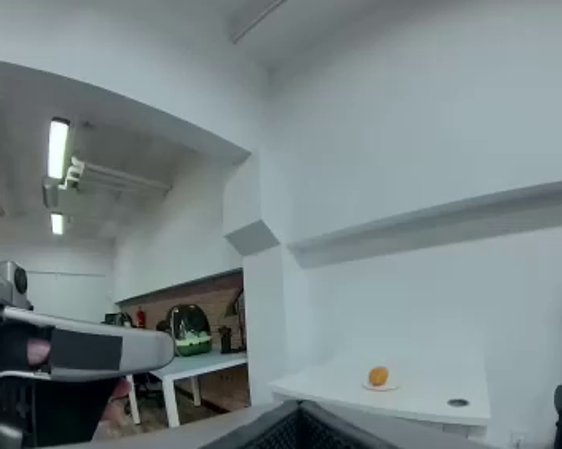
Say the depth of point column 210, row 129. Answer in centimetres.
approximately 152.6 cm
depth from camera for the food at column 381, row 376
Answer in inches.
approximately 27.6 in
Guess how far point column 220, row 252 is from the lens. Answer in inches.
approximately 82.2 in
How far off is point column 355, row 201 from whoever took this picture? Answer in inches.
approximately 49.3 in
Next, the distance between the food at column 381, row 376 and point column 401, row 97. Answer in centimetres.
approximately 137.9 cm
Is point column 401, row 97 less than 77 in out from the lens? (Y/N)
Y
